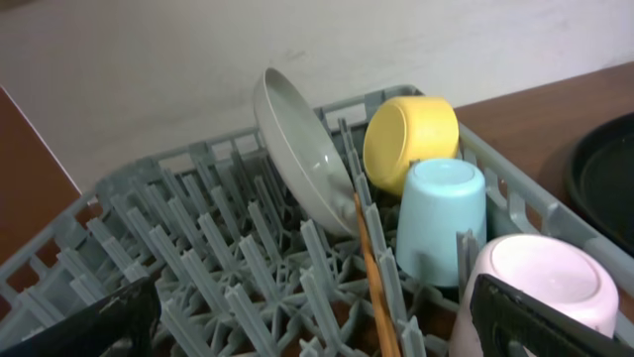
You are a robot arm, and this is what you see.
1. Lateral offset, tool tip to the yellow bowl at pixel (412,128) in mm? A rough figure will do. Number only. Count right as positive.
+90
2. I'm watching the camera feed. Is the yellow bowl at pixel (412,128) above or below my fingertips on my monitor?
above
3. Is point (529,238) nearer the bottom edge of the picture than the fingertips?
no
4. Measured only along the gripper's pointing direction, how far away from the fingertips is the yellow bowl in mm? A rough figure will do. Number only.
225
